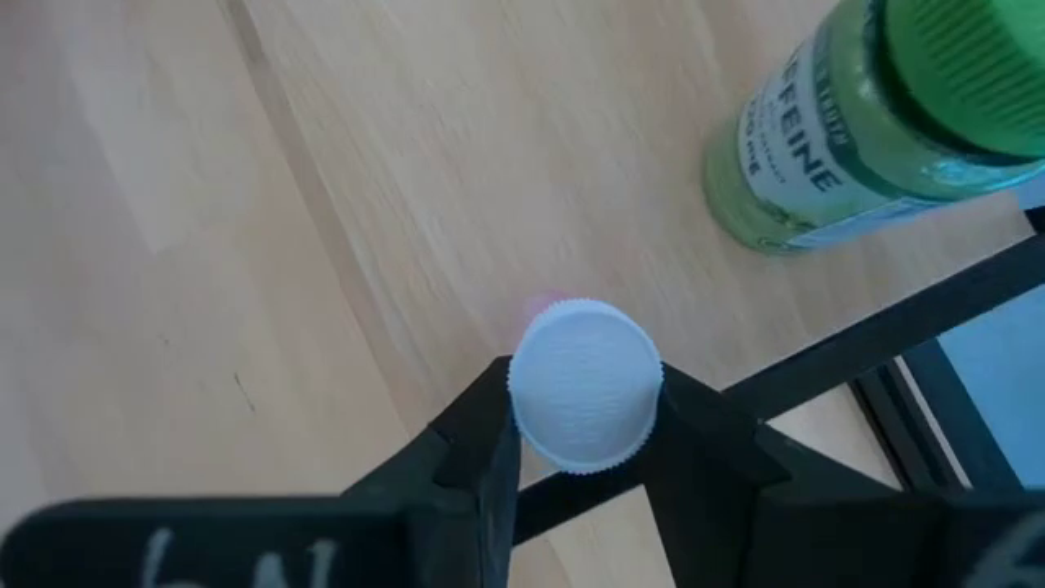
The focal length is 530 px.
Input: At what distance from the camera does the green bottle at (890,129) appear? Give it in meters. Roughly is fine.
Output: 0.09 m from the camera.
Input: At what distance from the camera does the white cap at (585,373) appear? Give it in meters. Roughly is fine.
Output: 0.09 m from the camera.
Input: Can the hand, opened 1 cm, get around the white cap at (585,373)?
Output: No.
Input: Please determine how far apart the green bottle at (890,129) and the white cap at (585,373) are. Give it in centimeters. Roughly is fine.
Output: About 7 cm.
